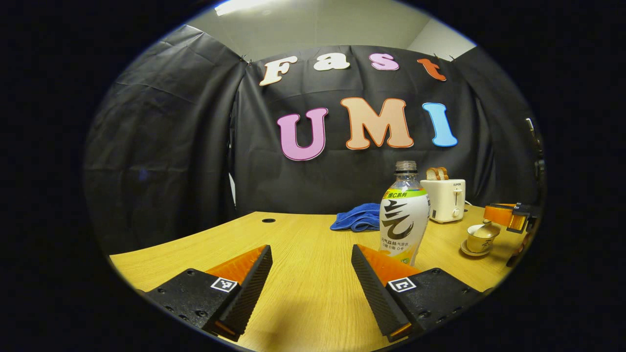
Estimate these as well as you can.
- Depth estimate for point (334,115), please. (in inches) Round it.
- 33 inches.
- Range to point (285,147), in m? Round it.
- I'd say 0.92 meters.
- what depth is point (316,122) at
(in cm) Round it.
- 86 centimeters from the camera.
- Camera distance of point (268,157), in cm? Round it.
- Close to 94 centimeters.
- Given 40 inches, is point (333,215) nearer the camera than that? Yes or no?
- yes
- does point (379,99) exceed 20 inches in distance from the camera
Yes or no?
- yes
